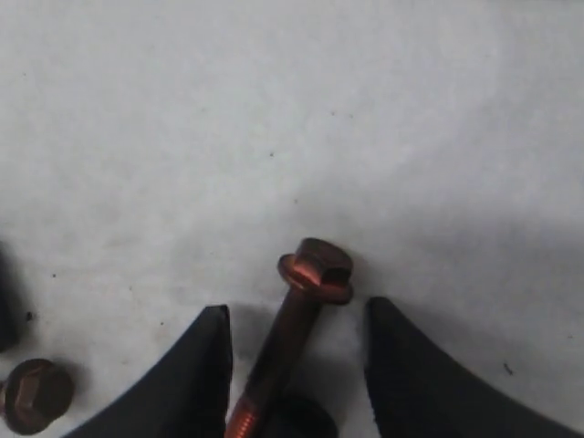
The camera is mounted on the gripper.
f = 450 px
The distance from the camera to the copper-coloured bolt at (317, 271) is 110 mm.
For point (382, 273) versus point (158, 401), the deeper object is point (382, 273).
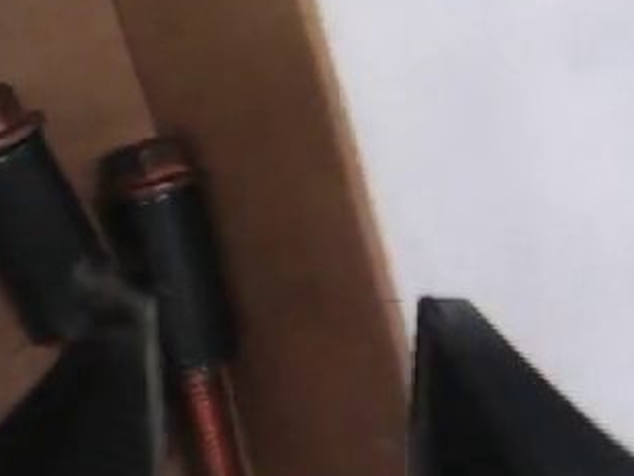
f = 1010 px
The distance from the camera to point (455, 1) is 265 mm.
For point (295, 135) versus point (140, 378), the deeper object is point (295, 135).
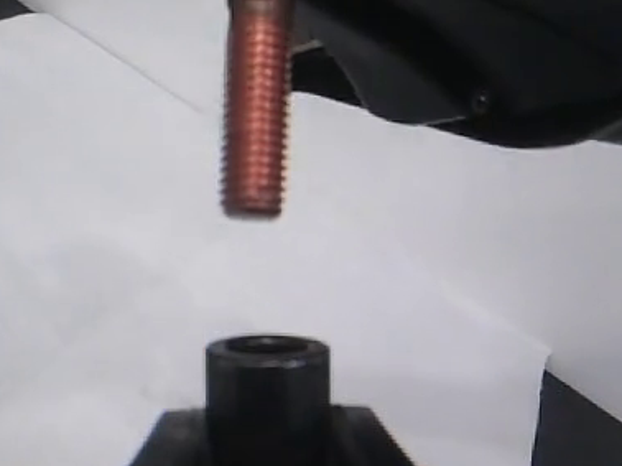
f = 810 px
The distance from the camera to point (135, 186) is 632 mm.
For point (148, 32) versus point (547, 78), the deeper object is point (148, 32).
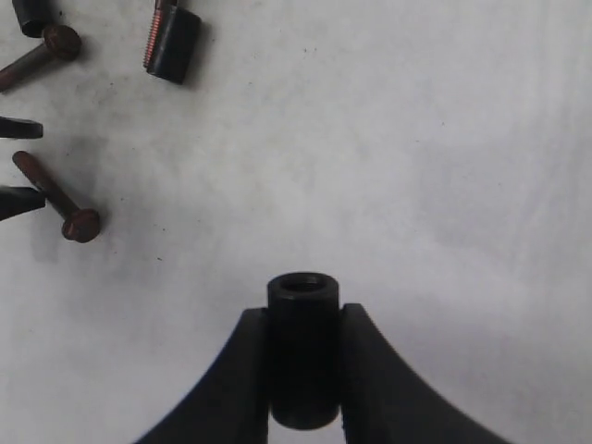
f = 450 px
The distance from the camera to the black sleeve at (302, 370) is 103 mm.
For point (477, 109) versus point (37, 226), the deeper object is point (37, 226).
